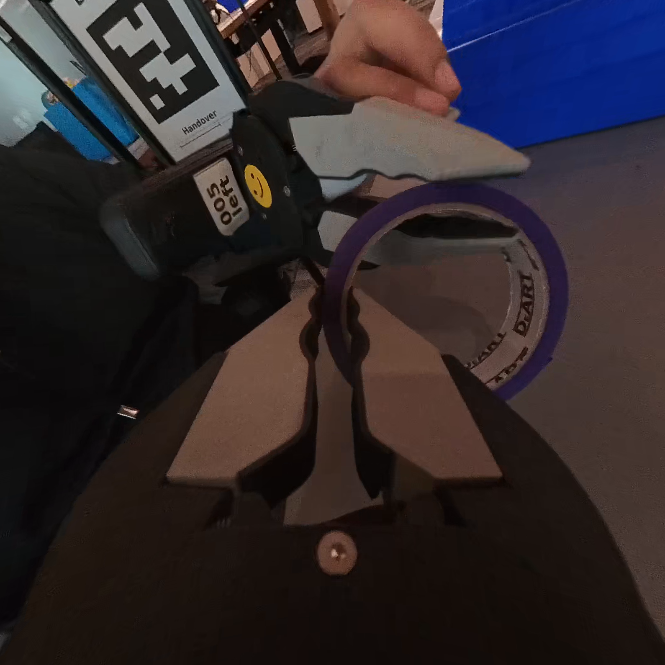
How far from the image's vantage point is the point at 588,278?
0.698 ft

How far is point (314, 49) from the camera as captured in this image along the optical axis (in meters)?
4.237

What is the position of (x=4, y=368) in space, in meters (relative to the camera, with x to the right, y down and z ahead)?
(-0.269, 0.029, 0.281)

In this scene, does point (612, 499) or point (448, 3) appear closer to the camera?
point (612, 499)

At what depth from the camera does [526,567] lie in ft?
0.162

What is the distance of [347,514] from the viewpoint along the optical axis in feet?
0.659

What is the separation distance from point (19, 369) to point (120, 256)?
144mm

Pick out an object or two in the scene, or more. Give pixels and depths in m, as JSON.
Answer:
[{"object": "blue bin", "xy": [586, 28], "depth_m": 0.219}, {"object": "black-and-white marker board", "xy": [142, 58], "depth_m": 0.540}]

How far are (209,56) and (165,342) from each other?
1.578ft

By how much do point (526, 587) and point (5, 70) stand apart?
4.916m

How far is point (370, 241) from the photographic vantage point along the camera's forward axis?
127 millimetres

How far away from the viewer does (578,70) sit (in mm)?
241

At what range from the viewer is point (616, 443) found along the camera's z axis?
162mm

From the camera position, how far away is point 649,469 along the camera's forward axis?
15.2cm

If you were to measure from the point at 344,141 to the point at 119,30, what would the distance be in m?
0.646

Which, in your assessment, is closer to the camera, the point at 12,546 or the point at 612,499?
the point at 612,499

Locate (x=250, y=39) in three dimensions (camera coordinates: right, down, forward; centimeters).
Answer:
(-45.8, -163.2, 182.6)

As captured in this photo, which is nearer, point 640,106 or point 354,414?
point 354,414
